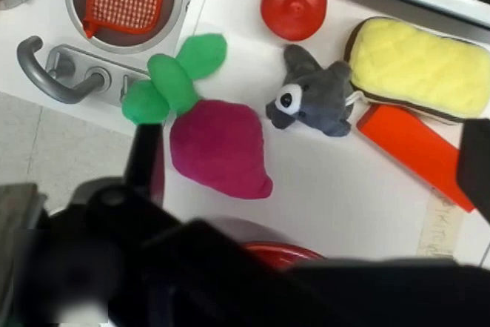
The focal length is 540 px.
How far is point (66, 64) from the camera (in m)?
0.77
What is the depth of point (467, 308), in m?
0.09
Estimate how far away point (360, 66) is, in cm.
31.5
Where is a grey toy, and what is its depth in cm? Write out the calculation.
Position in the image: (316, 96)
Opposite edges: (283, 85), (352, 108)
Size in pixels = sqrt((352 - 283)**2 + (108 - 85)**2) = 73 px
True size ~ 4.2 cm
Distance from the camera = focal length * true size / size in pixels = 540 * 4.2 / 73 = 31.1 cm
